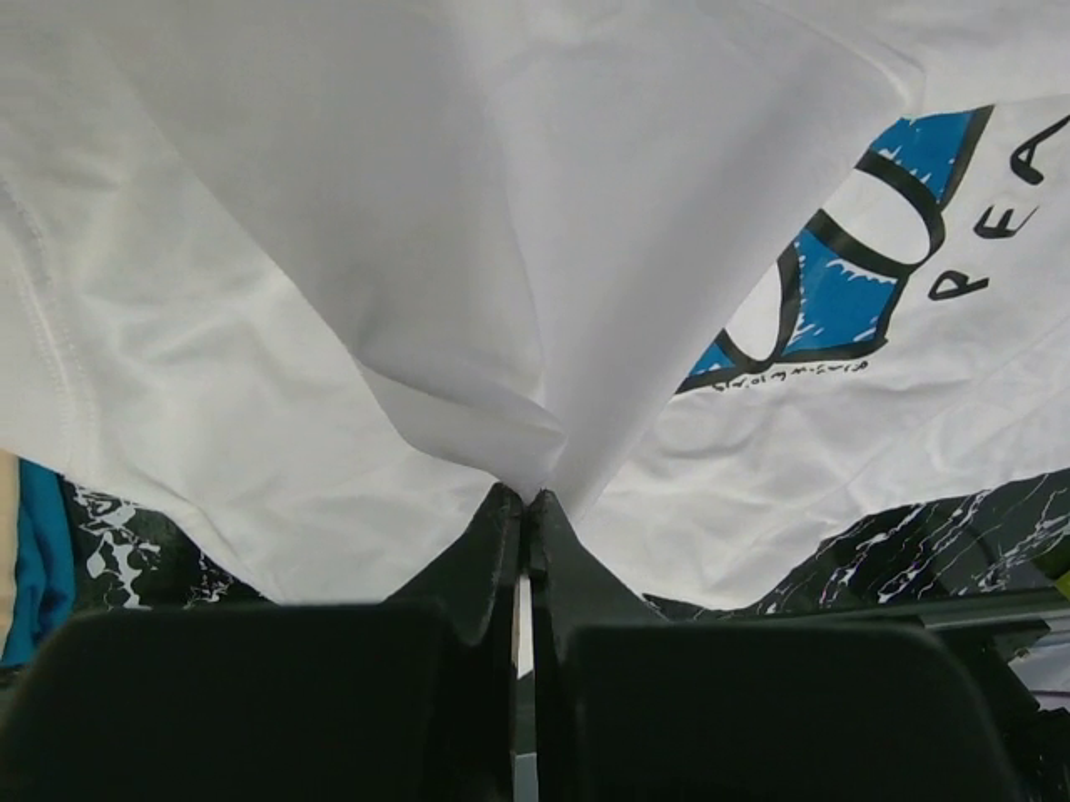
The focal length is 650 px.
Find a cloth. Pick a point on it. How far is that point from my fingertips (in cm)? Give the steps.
Where the fingertips would meet: at (529, 491), depth ≈ 14.9 cm
Cloth: at (45, 558), depth ≈ 24.1 cm
Forward = object depth − fingertip depth = 24.1 − 14.9 = 9.2 cm
Right of the fingertips ≈ -18.2 cm
Down from the fingertips ≈ 3.7 cm
Straight-line distance = √(forward² + right² + down²) = √(9.2² + (-18.2)² + 3.7²) = 20.7 cm
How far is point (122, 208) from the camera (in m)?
0.176
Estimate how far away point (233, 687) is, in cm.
3.1
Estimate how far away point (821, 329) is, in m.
0.276
